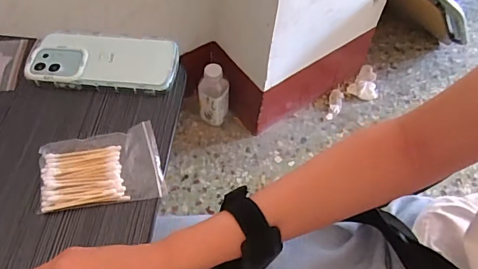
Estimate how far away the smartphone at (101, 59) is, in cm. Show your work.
Edges: (27, 58), (177, 69)
Actual size across the line of sight ~ 17.6 cm
Size in pixels = sqrt((177 - 27)**2 + (69 - 58)**2) = 150 px
Focal length ~ 420 px
Distance = focal length * actual size / size in pixels = 420 * 17.6 / 150 = 49.3 cm
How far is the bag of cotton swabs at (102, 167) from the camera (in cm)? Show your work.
Edges: (40, 177), (160, 159)
Actual size across the line of sight ~ 11.9 cm
Size in pixels = sqrt((160 - 40)**2 + (177 - 159)**2) = 121 px
Distance = focal length * actual size / size in pixels = 420 * 11.9 / 121 = 41.3 cm
